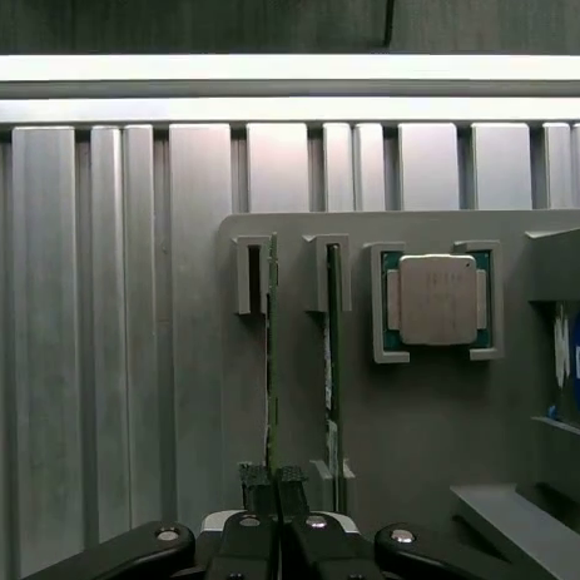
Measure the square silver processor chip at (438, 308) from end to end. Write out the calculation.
True span ≈ 4.3 cm
Opposite edges: (438, 254), (438, 345)
Apparent span = 345 − 254 = 91 px
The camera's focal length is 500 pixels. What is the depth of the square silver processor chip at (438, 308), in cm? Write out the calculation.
Distance = focal length × true span ÷ apparent span = 500 × 4.3 ÷ 91 = 23.6 cm
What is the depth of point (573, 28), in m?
1.16
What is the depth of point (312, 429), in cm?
24.4
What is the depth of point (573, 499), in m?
0.23
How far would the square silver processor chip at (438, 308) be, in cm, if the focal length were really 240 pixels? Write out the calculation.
Distance = focal length × true span ÷ apparent span = 240 × 4.3 ÷ 91 = 11.3 cm
